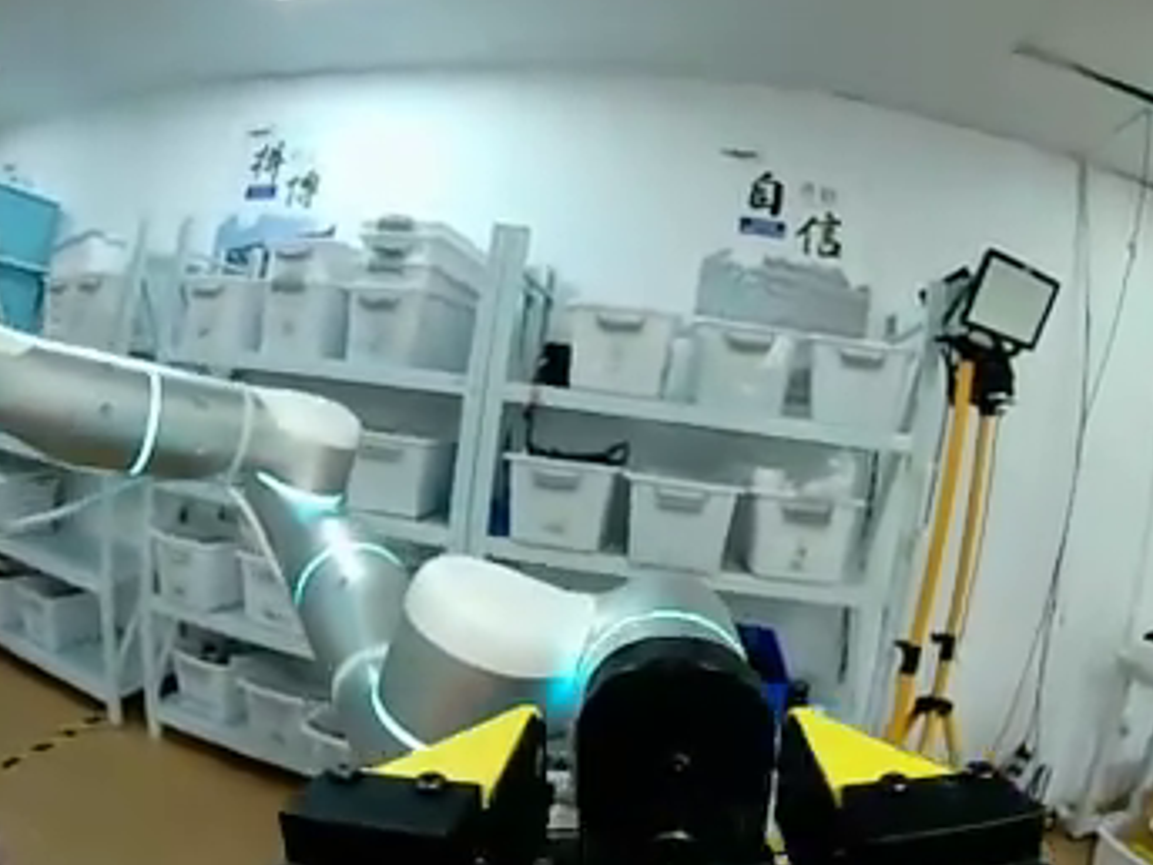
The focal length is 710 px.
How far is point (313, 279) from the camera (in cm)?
184.2
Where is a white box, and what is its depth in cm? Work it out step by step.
Pixel: (561, 497)
Opposite edges: (512, 497), (609, 509)
Span in pixels = sqrt((609 - 512)^2 + (509 - 497)^2) = 98 px
Actual span ≈ 25.4 cm
Depth = focal length * actual span / span in pixels = 710 * 25.4 / 98 = 184.0 cm
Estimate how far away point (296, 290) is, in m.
1.847
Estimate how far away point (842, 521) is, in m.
1.771
